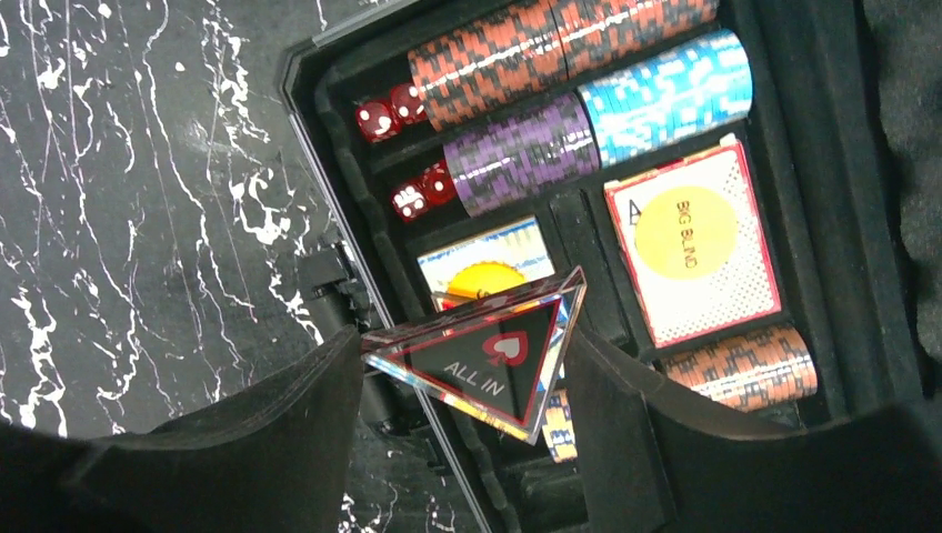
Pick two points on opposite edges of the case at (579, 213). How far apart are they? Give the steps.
Real span ≈ 24.0 cm
Opposite edges: (334, 213), (887, 213)
Span in pixels = 887 - 334 = 553 px
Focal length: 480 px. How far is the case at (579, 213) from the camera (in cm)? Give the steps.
Depth = focal length * real span / span in pixels = 480 * 24.0 / 553 = 20.8 cm
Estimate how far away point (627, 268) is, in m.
0.252
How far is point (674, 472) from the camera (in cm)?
6.9
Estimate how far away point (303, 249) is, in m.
0.294
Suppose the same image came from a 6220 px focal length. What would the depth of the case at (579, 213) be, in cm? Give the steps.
Depth = focal length * real span / span in pixels = 6220 * 24.0 / 553 = 269.9 cm
